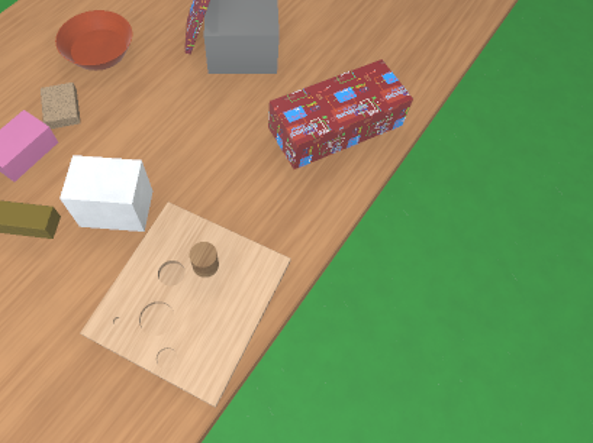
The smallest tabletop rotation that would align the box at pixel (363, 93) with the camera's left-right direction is 28 deg.
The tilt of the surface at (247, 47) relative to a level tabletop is 90 deg.
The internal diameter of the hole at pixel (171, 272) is 2.8 cm.
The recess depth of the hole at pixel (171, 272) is 0.8 cm.
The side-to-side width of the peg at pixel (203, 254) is 2.8 cm.
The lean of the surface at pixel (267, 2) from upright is 90 deg.
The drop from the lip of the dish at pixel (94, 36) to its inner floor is 2.1 cm.
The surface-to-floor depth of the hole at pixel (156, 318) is 0.5 cm.
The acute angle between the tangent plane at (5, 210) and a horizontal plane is 0 deg.
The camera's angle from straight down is 27 deg.
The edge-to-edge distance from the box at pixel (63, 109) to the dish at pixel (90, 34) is 2.4 cm.
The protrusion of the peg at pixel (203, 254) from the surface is 2.9 cm.
